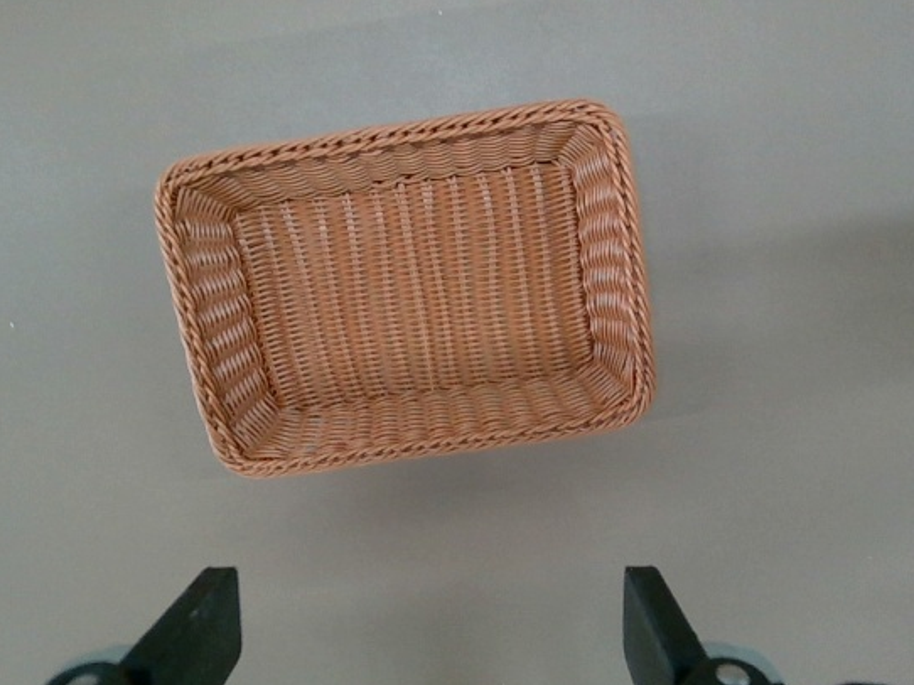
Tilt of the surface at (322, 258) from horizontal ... 0 degrees
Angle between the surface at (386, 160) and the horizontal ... 64 degrees
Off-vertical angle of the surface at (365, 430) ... 24 degrees
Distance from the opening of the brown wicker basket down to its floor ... 2 in
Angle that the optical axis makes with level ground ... 79 degrees
